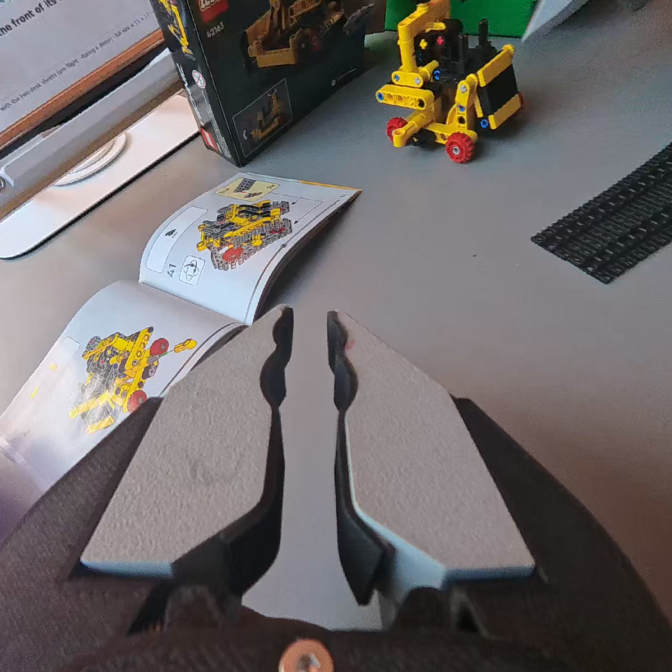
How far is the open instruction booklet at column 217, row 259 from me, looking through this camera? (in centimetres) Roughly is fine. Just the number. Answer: 26
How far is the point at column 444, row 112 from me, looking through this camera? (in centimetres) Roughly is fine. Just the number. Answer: 30
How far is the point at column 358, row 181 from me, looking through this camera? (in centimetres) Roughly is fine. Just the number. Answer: 30
